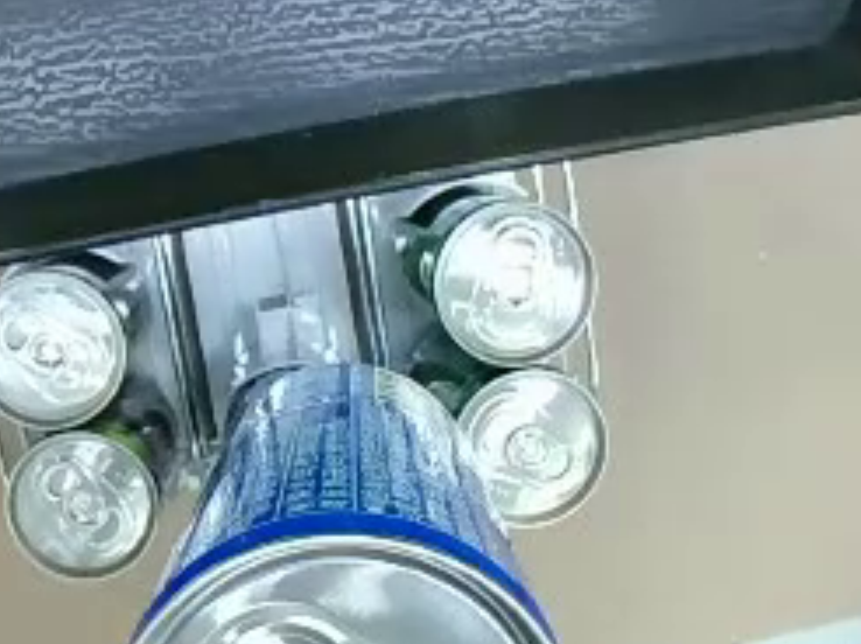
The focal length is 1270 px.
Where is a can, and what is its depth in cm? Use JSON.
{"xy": [502, 264], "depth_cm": 38.4}
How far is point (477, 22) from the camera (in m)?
0.327
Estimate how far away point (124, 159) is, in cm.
33.8
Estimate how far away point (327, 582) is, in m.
0.120
